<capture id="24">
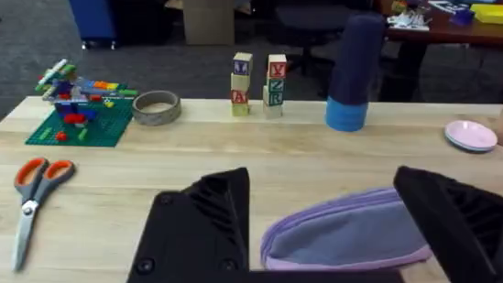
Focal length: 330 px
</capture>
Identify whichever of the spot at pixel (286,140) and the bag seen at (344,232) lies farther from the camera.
The spot at pixel (286,140)
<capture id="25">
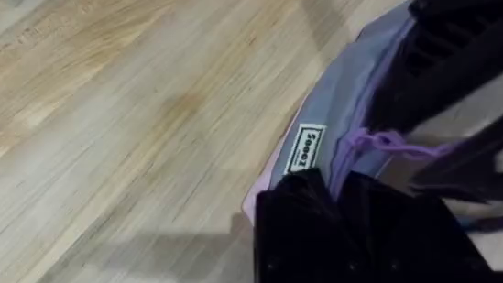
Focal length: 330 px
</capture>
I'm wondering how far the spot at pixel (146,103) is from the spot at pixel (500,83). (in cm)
33.4 cm
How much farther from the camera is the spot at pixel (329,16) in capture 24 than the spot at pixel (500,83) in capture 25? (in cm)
198.5 cm
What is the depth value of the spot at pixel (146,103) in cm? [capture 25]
28.6 cm
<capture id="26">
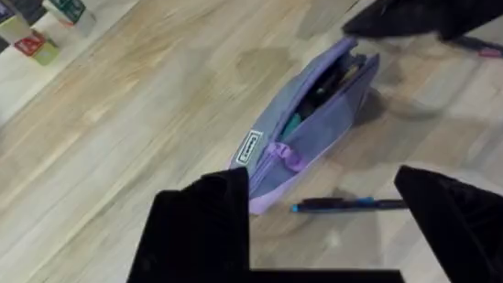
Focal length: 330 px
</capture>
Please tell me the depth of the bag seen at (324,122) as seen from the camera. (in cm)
34.9 cm
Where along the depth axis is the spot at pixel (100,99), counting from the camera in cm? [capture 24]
69.5 cm
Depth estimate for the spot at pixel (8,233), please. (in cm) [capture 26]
40.3 cm
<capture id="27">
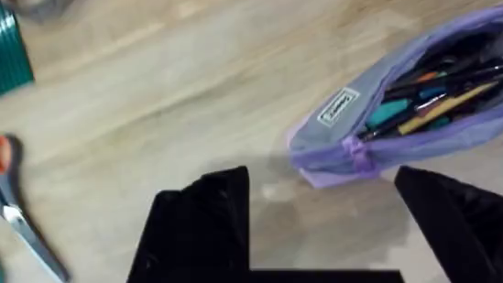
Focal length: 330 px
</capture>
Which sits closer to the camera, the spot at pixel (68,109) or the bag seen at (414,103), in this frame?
The bag seen at (414,103)
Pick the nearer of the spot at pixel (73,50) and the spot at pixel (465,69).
The spot at pixel (465,69)
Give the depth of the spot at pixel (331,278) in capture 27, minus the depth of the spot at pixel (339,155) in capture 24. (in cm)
-46.5 cm
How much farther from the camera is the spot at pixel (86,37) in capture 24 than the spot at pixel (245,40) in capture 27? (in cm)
272.7 cm
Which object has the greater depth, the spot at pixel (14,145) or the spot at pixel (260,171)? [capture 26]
The spot at pixel (14,145)
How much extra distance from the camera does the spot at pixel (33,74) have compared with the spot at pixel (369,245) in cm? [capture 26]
7.3 cm
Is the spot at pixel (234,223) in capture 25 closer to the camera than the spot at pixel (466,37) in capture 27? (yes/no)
Yes
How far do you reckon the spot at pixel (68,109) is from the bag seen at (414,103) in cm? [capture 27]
37.7 cm
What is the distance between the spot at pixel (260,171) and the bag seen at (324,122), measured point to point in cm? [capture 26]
8.5 cm
